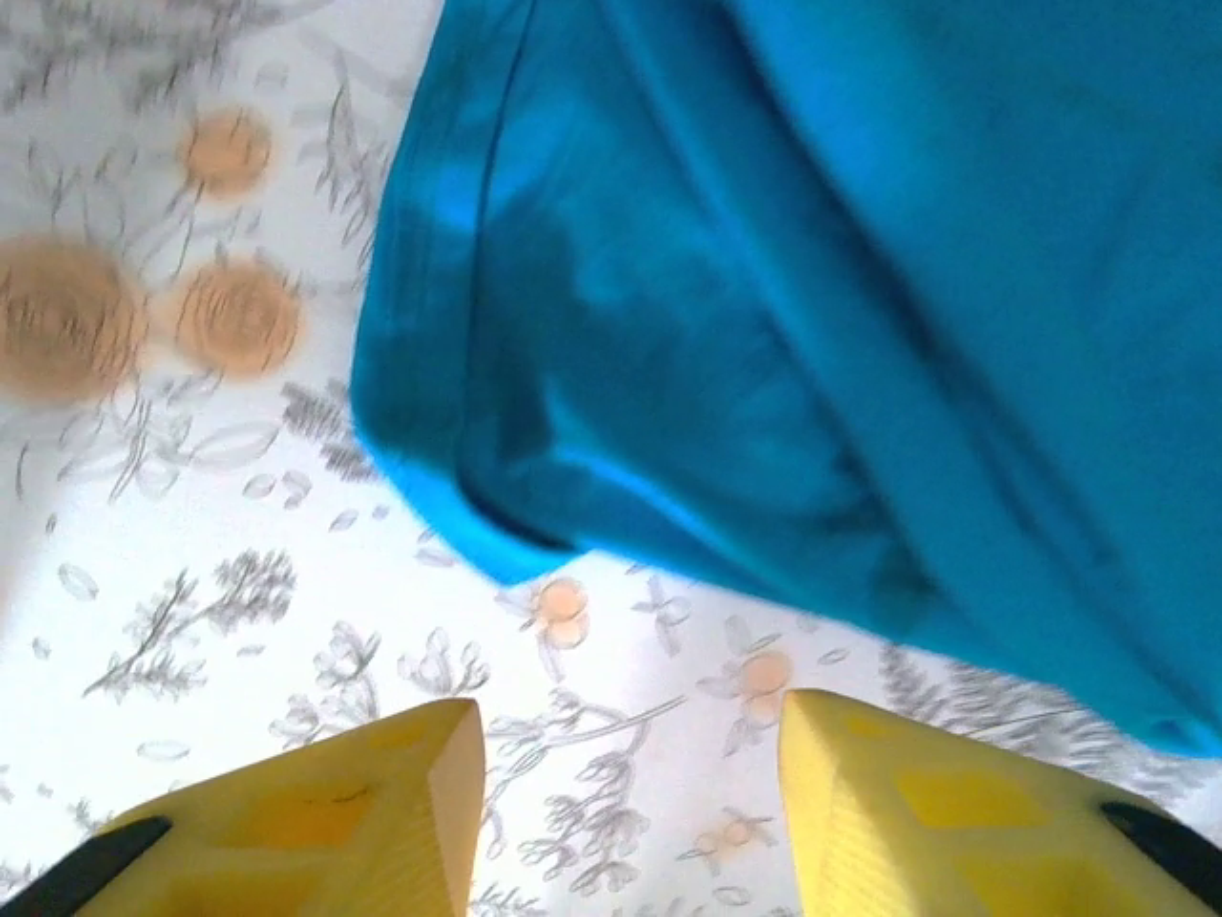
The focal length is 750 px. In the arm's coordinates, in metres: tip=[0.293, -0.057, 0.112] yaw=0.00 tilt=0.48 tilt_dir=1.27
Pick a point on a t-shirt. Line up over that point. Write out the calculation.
T-shirt: pixel (631, 383)
Spot straight below the gripper: (571, 597)
Offset right in the image ≈ 0.014 m
Offset up in the image ≈ 0.053 m
Image right, in the arm's axes = (cos(yaw), sin(yaw)) = (cos(0.00), sin(0.00)) = (1.000, 0.000)
Image up, in the arm's axes = (-sin(yaw), cos(yaw)) = (0.000, 1.000)
Move = offset right × image right + offset up × image up = 0.014 × (1.000, 0.000) + 0.053 × (0.000, 1.000) = (0.014, 0.053) m
Target = tip + move = (0.293, -0.057) + (0.014, 0.053) = (0.307, -0.004) m
Length of the move = √(0.014² + 0.053²) = 0.055 m
Lined up to begin with (within 0.02 m)? 0.055 ≥ 0.02, so no
